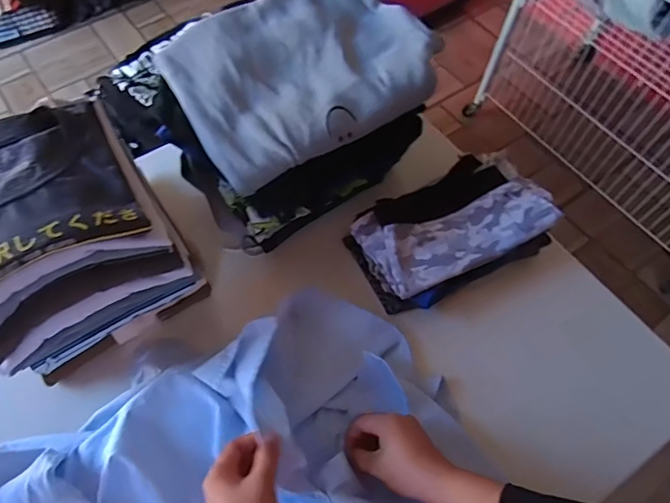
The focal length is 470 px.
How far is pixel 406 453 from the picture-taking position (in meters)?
0.436

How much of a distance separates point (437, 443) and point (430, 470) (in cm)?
12.4

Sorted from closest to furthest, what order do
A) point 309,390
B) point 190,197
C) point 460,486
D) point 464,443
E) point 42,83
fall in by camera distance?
point 460,486, point 464,443, point 309,390, point 190,197, point 42,83

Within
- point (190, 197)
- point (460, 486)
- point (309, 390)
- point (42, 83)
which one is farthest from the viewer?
point (42, 83)

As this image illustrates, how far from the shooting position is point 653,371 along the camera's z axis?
0.607 meters

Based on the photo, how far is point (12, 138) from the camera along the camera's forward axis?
48.4cm

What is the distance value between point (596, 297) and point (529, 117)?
4.095 ft

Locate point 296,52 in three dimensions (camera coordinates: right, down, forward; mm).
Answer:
(-48, -233, 584)

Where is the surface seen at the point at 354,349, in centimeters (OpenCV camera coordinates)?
(2.4, 12.9, 60.2)

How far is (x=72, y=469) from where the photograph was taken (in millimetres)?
466

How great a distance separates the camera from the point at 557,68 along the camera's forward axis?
1535 mm

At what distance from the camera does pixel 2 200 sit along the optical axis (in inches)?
17.05

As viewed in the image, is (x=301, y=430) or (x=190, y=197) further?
(x=190, y=197)

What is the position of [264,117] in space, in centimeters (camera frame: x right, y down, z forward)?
(-8.1, -14.7, 54.1)

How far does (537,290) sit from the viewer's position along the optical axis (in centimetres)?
68.5

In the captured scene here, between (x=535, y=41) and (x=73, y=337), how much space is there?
60.13 inches

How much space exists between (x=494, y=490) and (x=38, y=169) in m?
0.525

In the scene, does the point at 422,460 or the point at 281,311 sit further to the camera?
the point at 281,311

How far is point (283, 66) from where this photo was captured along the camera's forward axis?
0.582 metres

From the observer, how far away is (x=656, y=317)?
153.5cm

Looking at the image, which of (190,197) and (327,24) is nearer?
(327,24)

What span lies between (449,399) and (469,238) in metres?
0.207

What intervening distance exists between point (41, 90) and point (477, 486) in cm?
201.5
